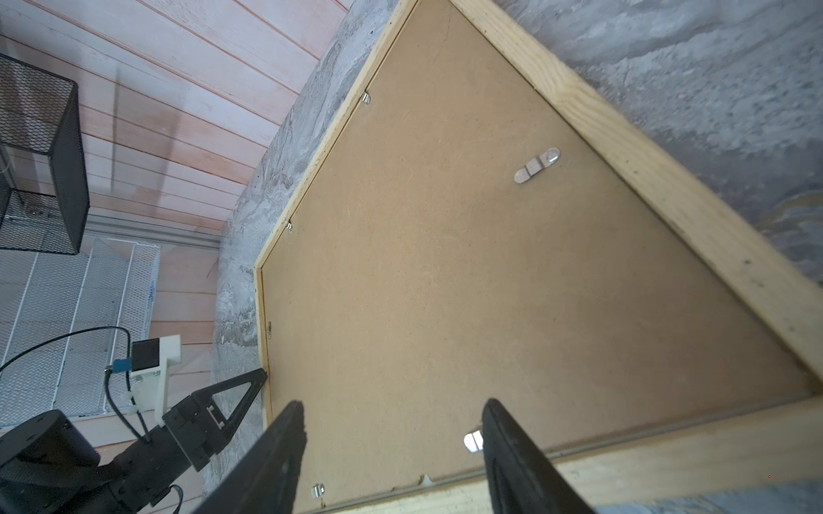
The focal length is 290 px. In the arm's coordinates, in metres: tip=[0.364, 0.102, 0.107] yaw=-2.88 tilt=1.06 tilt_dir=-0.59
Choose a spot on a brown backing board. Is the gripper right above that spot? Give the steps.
Brown backing board: pixel (452, 286)
Spot straight below the gripper: (514, 383)
Gap right in the picture ≈ -0.035 m
Gap up in the picture ≈ 0.051 m
Picture right, in the arm's axes = (cos(yaw), sin(yaw)) = (cos(-2.88), sin(-2.88)) = (-0.966, -0.259)
Picture up, in the arm's axes = (-sin(yaw), cos(yaw)) = (0.259, -0.966)
Move = gap right × picture right + gap up × picture up = -0.035 × (-0.966, -0.259) + 0.051 × (0.259, -0.966) = (0.047, -0.040) m
Goal = tip + move = (0.364, 0.102) + (0.047, -0.040) = (0.411, 0.062) m
Length of the move = √(0.047² + (-0.040)²) = 0.062 m
Lined up (within 0.02 m)? 0.062 ≥ 0.02, so no
